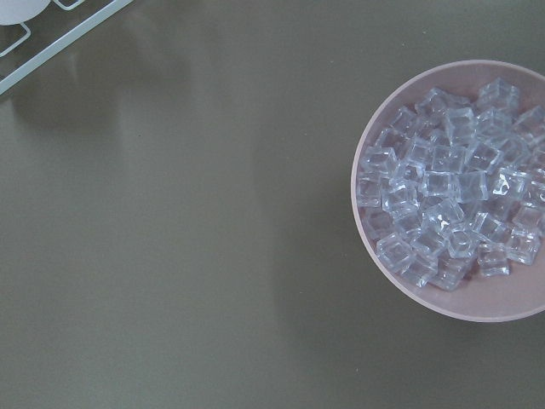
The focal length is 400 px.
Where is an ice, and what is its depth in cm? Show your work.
Position in the image: (492, 262)
Endpoints: (491, 243), (494, 275)
Size in pixels = sqrt((494 - 491)**2 + (275 - 243)**2) = 32 px
Actual size ~ 3.0 cm
Distance from the camera = focal length * actual size / size in pixels = 400 * 3.0 / 32 = 37.5 cm
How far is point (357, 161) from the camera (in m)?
0.303
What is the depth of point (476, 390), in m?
0.377
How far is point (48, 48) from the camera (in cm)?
40.9
